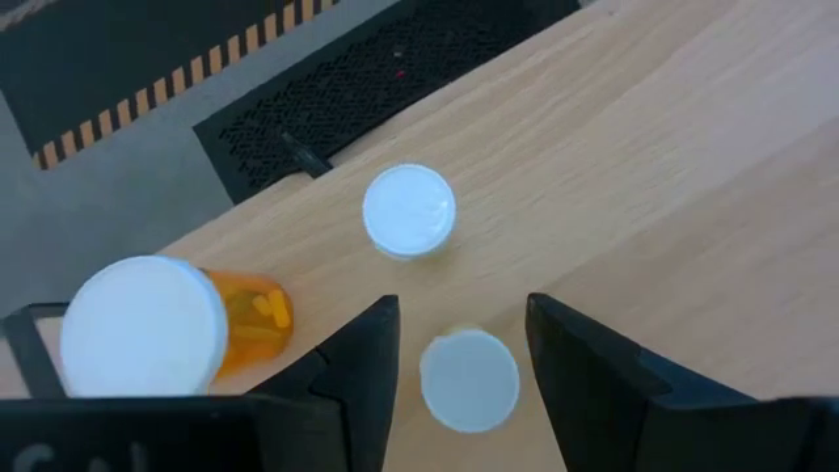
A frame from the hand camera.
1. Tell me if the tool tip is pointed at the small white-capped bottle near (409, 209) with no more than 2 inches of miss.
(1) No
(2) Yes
2
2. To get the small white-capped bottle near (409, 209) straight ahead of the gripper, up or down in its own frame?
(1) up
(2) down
1
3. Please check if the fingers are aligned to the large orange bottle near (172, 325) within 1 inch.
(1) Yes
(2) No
2
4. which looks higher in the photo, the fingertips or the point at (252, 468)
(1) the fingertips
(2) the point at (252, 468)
1
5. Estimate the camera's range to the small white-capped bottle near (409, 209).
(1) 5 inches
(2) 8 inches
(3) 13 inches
1
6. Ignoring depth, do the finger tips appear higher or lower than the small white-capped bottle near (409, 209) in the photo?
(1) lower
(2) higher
1
